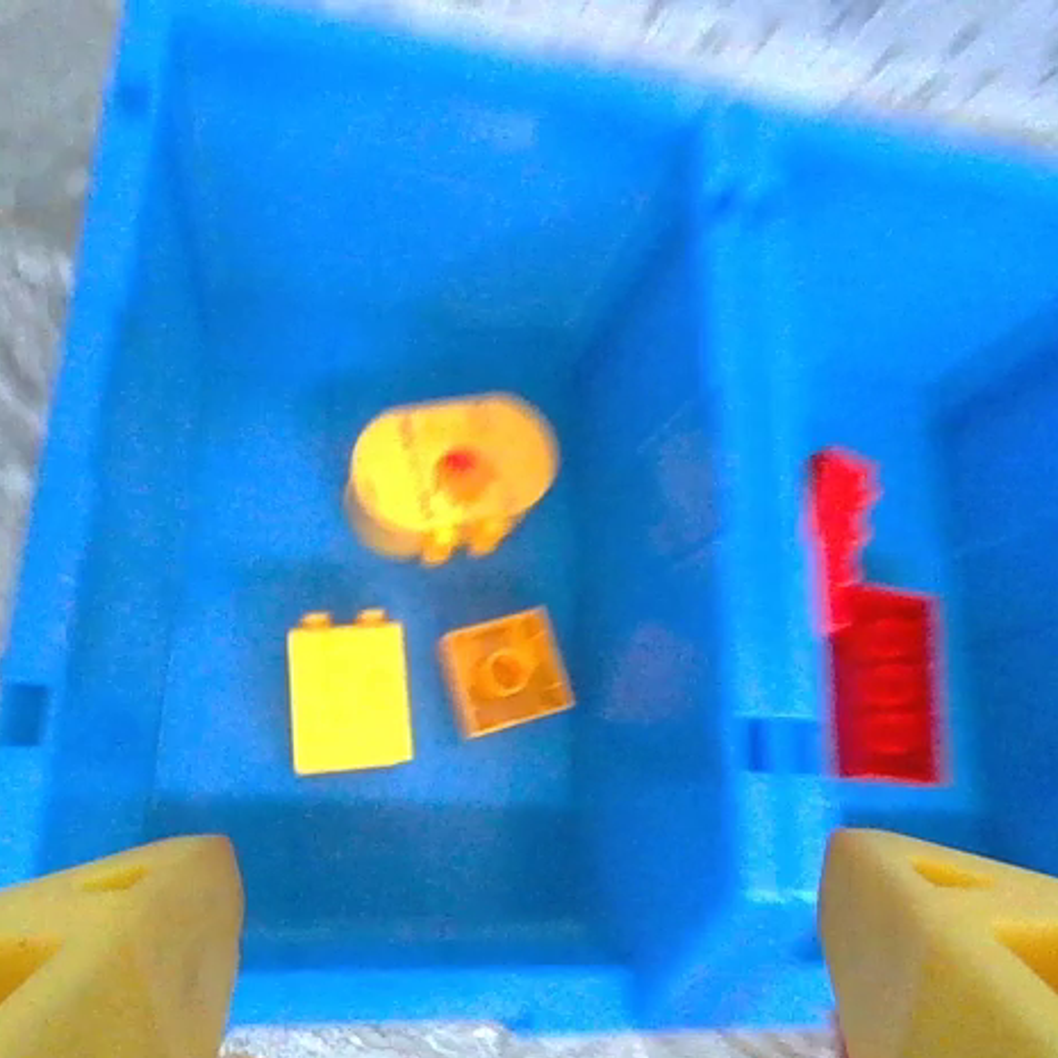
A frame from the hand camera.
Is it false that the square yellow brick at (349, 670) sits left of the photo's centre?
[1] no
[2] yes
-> 1
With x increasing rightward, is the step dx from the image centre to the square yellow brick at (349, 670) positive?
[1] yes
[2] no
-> 2
